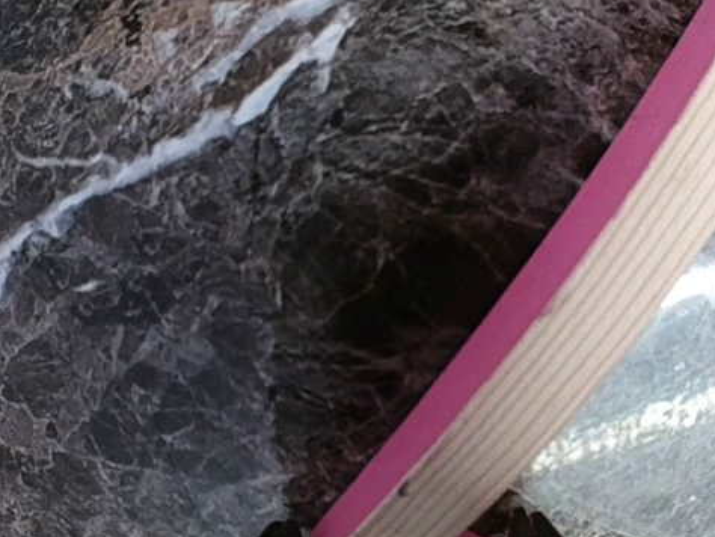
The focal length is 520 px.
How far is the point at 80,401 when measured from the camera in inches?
3.96

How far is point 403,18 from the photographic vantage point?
0.263 feet

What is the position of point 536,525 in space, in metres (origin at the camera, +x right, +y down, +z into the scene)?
(0.031, 0.046, 0.081)

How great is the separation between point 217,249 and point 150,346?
0.082 feet

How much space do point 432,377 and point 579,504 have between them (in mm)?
45

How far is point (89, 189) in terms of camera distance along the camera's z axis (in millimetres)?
91

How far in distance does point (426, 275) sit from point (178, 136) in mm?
51

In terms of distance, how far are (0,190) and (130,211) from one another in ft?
0.115

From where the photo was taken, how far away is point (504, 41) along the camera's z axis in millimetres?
79

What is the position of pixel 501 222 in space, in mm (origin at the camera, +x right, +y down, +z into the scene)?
(24, -8, 85)

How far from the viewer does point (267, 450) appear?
9.8cm

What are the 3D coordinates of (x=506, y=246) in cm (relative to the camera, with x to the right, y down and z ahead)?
(2.5, -0.4, 8.6)

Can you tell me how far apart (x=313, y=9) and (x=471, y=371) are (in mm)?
66

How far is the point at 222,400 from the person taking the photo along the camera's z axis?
0.317 ft

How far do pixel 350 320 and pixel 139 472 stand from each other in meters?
0.061

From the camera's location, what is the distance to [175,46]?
84mm

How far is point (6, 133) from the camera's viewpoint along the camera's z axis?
9.0cm

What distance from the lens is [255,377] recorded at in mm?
95
